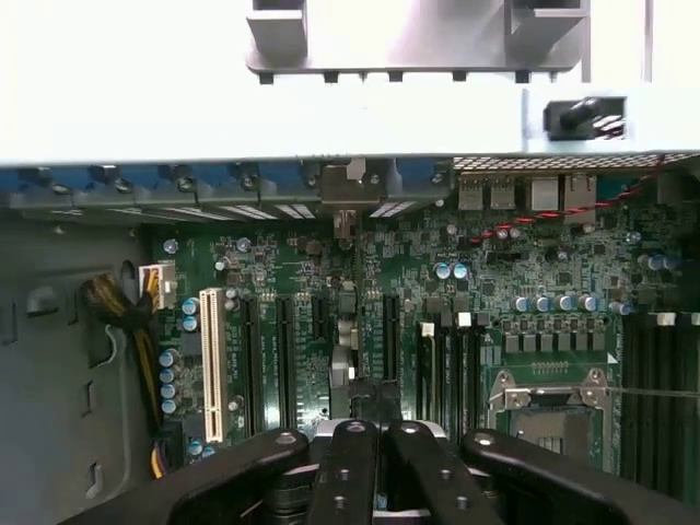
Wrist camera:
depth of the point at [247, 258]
25.0 cm.
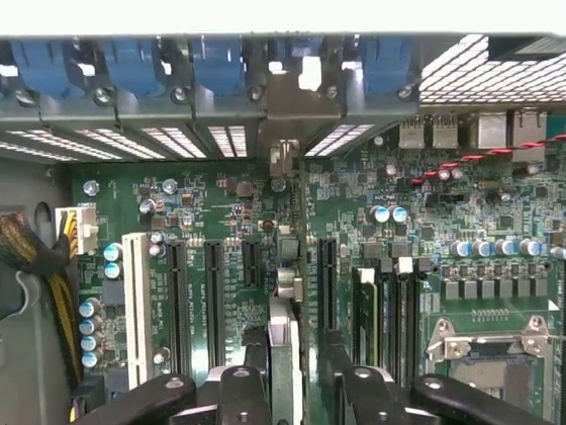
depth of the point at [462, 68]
12.9 cm.
